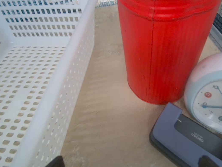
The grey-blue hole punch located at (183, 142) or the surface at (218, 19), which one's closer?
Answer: The grey-blue hole punch located at (183, 142)
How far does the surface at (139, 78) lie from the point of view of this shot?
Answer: 18.7 cm
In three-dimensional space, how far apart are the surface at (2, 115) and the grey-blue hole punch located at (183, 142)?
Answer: 27.6 cm
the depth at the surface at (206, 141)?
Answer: 15.1 cm
